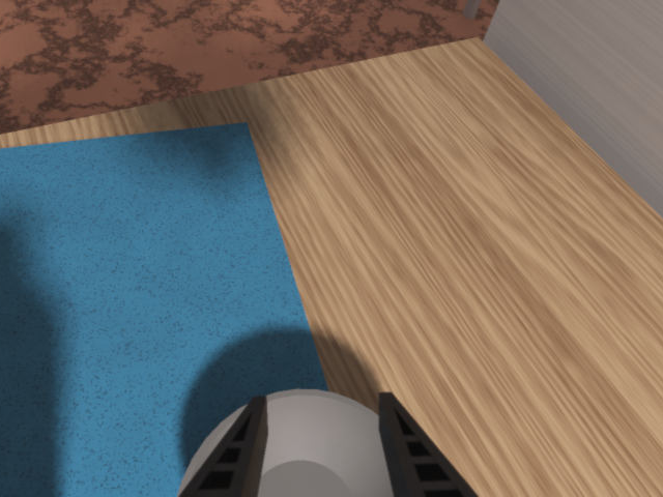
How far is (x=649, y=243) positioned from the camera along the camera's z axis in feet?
1.224

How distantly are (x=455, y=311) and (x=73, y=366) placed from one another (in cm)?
22.6

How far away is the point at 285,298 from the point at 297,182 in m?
0.097

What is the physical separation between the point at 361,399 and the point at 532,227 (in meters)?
0.190

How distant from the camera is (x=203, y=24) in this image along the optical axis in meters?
1.913

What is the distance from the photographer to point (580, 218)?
378 mm

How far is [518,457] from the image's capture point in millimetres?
271

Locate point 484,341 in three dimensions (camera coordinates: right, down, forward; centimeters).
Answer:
(9.6, 5.8, 30.8)

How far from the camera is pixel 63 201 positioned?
324 mm

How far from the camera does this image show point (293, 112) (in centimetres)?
40.4

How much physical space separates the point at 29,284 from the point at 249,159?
0.164m

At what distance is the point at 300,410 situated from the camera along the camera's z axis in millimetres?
243

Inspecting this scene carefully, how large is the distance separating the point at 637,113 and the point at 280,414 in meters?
0.376

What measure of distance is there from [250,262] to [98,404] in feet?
0.381

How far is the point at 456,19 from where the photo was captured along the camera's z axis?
2177mm

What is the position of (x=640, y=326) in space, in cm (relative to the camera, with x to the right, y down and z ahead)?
(20.7, 5.2, 33.0)

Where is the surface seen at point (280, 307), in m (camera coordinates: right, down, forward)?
(-0.031, 0.036, 0.301)

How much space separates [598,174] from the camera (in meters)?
0.410
